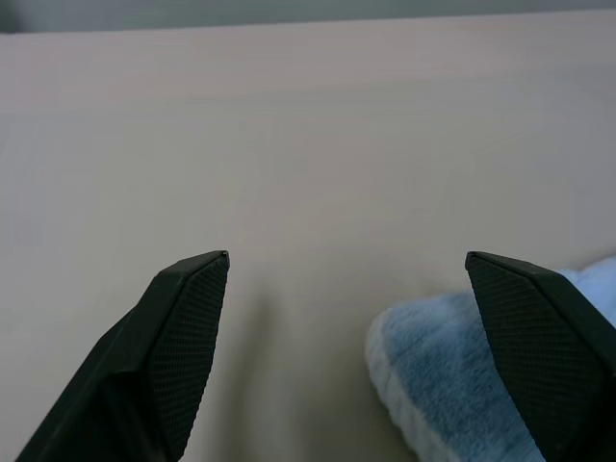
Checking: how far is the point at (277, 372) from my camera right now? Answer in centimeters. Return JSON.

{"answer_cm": 12.5}

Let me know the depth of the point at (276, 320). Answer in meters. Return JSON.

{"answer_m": 0.136}

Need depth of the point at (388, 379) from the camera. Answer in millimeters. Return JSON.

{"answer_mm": 108}

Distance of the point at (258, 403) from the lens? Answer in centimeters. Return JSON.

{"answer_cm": 11.8}

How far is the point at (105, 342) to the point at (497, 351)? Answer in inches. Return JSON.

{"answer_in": 3.2}

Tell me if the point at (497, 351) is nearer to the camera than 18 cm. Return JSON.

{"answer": true}

